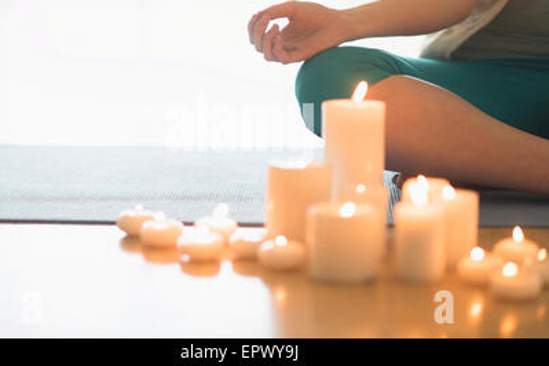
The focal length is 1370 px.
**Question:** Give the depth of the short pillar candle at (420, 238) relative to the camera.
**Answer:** 1.40 m

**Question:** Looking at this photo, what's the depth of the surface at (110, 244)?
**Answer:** 1.58 m

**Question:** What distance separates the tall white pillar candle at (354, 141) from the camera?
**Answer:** 1.50 m

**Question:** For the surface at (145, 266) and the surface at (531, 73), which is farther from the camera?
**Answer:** The surface at (531, 73)

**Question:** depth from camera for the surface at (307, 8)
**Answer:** 1.78 m

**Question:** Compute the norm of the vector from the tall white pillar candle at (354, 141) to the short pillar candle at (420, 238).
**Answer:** 0.16 m

